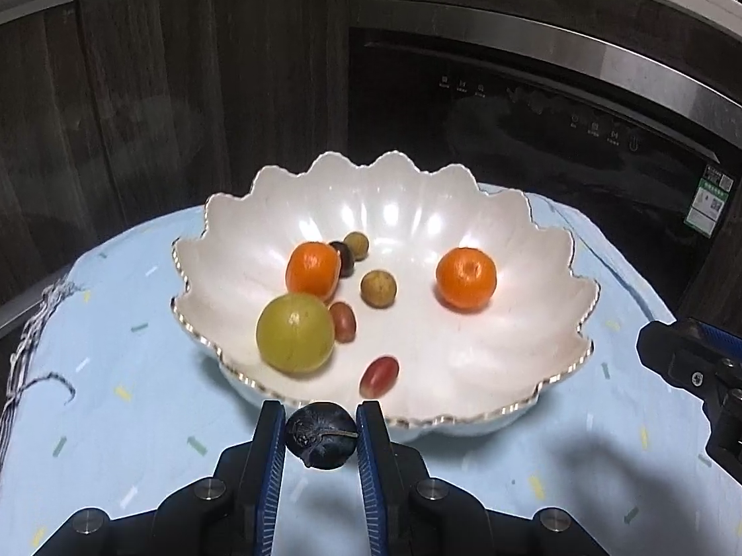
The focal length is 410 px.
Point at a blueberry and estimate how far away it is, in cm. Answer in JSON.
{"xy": [323, 431], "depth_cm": 11.3}
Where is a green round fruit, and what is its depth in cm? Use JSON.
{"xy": [293, 332], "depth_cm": 23.0}
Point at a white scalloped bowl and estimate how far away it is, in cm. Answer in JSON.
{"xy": [473, 371], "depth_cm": 25.2}
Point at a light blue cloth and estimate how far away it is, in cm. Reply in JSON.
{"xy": [609, 445], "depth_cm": 20.6}
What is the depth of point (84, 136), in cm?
37.5
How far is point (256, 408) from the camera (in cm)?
24.3
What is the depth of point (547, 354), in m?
0.220
